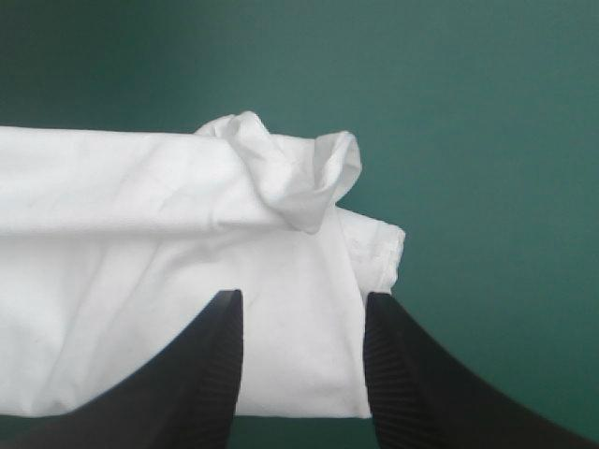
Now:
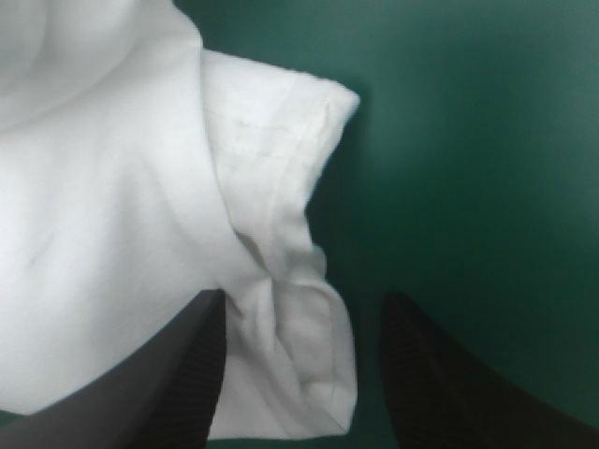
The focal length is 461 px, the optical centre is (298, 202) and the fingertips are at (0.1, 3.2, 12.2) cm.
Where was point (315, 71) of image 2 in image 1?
[386, 221]
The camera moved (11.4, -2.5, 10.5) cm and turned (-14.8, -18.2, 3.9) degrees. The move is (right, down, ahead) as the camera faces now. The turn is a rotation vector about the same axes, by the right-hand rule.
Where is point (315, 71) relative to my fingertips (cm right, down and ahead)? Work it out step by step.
Same point in image 1: (386, 221)
Lens distortion: small
With the camera's turn undone = (386, 221) rotated by (14.8, 18.2, -3.9) degrees = (556, 81)
Parallax in x = 556 − 315 = 241 px
Pixels from centre = 556 − 298 = 258 px
Depth = (focal length × move right − pixels from centre × move ahead) ÷ parallax = (461 × 11.4 − 258 × 10.5) ÷ 241 = (5255.4 − 2709) ÷ 241 = 2546.4 ÷ 241 = 10.6 cm
Right of the camera = (x − centre x) × depth ÷ focal length = (315 − 298) × 10.6 ÷ 461 = 0.4 cm
Down from the camera = (y − centre y) × depth ÷ focal length = (71 − 202) × 10.6 ÷ 461 = -3.0 cm
Offset = (right, down, depth) − fingertips = (0.4, -3.0, 10.6) − (0.1, 3.2, 12.2) = (0.3, -6.2, -1.6) cm
Between the fingers? no
